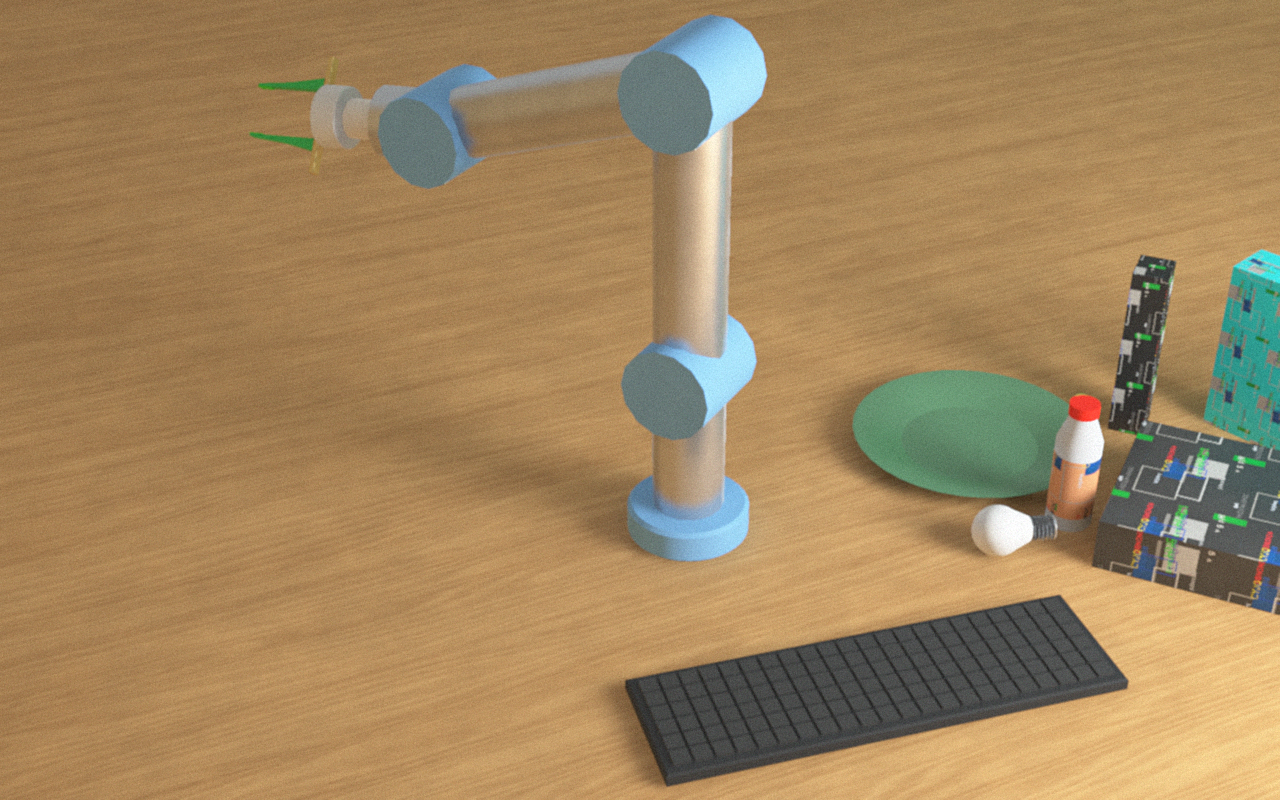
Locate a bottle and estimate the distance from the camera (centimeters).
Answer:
[1076,466], 172.6 centimeters

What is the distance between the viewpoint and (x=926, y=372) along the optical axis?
1998 mm

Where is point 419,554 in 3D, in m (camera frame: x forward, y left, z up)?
(1.744, 0.222, -0.156)

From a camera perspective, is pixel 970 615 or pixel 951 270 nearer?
pixel 970 615

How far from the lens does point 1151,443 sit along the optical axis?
180.2 cm

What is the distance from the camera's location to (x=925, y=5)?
3.14 m

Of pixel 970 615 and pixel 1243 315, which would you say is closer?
pixel 970 615

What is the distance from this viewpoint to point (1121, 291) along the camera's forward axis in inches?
86.83

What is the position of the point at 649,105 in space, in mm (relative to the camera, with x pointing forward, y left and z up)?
(1496, -8, 255)

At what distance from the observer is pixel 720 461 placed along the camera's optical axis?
1715 mm

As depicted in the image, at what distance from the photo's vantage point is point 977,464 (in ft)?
6.12

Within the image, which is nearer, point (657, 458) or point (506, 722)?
point (506, 722)

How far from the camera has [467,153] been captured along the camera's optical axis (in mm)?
1695

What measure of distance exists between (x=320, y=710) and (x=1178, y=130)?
1703mm

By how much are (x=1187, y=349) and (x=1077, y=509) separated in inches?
16.81

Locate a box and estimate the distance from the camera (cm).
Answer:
[1141,343], 186.3 cm

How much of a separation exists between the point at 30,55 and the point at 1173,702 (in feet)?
7.35

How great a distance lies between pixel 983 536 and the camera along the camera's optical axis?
5.611 ft

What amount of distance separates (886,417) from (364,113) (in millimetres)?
662
